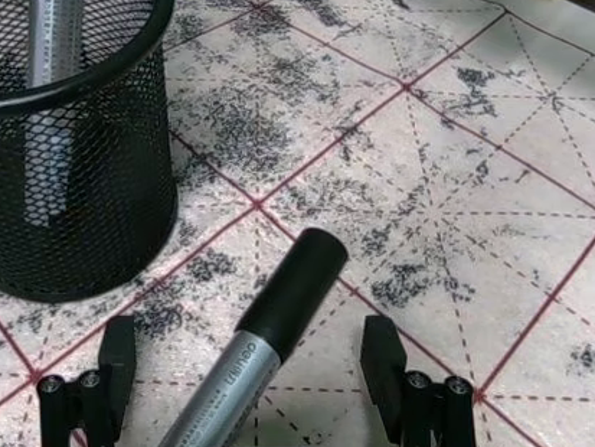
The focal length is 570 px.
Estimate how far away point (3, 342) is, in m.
0.19
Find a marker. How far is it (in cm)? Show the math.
Location: (273, 326)
Edges: (229, 341), (275, 371)
Size in pixels = √((275 − 229)² + (371 − 341)²) = 55 px
Physical size ≈ 1.6 cm
Distance from the camera = focal length × physical size / size in pixels = 570 × 1.6 / 55 = 16.6 cm
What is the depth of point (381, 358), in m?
0.15
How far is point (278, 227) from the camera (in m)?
0.22
